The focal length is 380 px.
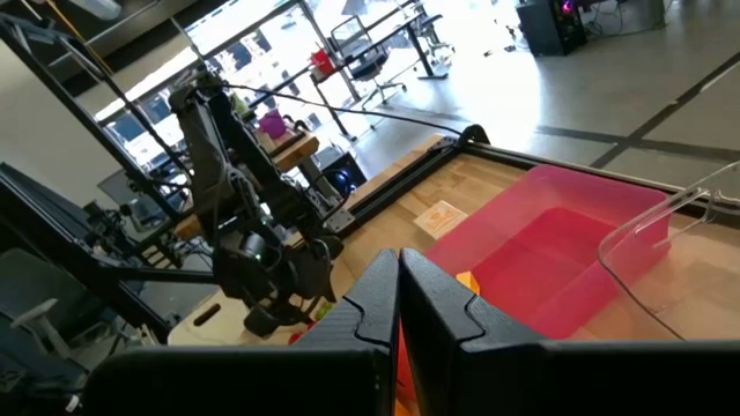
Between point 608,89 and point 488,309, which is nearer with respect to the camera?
point 488,309

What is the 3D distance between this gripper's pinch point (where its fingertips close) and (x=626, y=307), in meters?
0.374

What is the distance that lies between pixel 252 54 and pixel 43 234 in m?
3.894

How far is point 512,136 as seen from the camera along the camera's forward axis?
9.064 ft

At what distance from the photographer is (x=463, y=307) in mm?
71

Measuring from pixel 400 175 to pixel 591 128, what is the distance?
200.3cm

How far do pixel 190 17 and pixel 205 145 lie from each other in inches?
159.78

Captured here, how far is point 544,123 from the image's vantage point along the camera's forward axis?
2689 mm

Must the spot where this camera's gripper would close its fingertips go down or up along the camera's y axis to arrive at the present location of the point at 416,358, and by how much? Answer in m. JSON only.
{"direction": "down", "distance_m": 0.018}

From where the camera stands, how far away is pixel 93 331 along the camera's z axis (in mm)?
2157

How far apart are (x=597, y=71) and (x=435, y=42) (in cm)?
214.3

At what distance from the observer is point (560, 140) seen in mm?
2407

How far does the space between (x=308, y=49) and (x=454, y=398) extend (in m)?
4.546

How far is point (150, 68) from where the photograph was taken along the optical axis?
3753 mm

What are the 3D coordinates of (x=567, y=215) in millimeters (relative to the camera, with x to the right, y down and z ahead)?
(273, 11, 517)

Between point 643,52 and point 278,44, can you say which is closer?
point 643,52

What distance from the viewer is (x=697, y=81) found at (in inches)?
84.79

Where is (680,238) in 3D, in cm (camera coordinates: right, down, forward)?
(33.8, 3.4, 40.4)

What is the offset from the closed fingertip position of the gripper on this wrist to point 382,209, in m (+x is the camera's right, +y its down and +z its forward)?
(0.017, -0.014, 0.711)

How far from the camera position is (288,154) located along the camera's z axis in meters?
1.788

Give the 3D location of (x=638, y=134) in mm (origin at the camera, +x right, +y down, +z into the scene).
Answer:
(1478, -399, 2042)

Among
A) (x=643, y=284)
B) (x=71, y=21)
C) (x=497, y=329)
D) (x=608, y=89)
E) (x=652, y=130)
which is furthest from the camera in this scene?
(x=71, y=21)

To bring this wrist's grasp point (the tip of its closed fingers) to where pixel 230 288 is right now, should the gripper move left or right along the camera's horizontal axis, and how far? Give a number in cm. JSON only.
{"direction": "left", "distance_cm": 18.3}

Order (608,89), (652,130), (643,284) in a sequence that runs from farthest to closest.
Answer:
(608,89), (652,130), (643,284)

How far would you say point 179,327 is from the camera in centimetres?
69.1

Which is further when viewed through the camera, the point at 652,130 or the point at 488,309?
the point at 652,130

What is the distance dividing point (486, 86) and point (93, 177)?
12.919ft
